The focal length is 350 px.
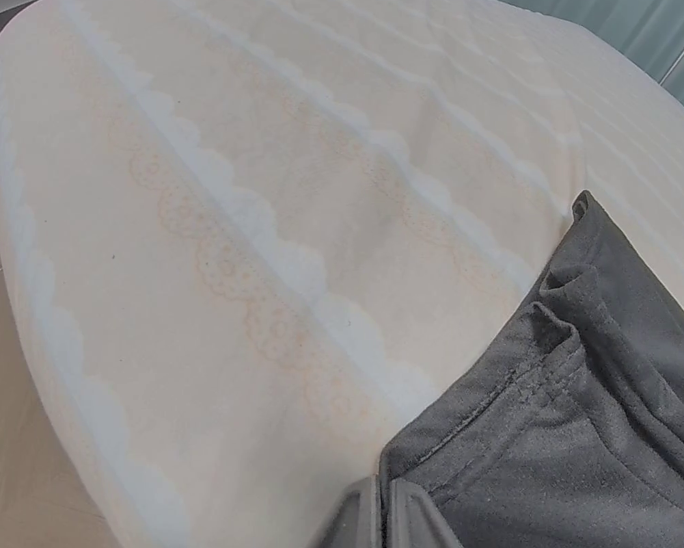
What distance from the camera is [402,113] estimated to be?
7.30 inches

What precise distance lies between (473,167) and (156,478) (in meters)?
0.183

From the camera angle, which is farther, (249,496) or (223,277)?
(223,277)

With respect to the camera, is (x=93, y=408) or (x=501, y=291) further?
(x=501, y=291)

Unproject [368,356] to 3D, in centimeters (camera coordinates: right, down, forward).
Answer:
(0.8, 2.5, 10.5)

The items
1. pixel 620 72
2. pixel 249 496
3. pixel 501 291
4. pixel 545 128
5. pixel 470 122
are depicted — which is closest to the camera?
pixel 249 496

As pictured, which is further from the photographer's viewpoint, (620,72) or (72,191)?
(620,72)

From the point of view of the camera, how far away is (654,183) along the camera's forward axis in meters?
0.246

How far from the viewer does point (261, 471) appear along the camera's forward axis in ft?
0.273

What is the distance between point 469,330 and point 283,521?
3.29 inches

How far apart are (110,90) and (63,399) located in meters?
0.154

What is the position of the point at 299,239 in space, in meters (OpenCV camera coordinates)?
(-0.015, -0.012, 0.125)

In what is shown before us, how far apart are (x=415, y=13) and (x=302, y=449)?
40.9 centimetres

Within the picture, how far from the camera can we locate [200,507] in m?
0.077

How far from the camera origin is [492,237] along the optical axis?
0.146 metres

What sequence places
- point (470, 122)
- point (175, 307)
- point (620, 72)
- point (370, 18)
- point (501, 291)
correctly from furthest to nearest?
1. point (620, 72)
2. point (370, 18)
3. point (470, 122)
4. point (501, 291)
5. point (175, 307)

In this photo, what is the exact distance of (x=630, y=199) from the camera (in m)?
0.210

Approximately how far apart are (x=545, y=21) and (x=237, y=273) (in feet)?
3.041

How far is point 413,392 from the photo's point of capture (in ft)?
0.330

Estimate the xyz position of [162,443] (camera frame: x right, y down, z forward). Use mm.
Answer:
(-49, 44, 84)

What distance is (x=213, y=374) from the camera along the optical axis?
0.313 ft

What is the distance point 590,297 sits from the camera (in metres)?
0.113

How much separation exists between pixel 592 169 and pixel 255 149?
22.6 centimetres
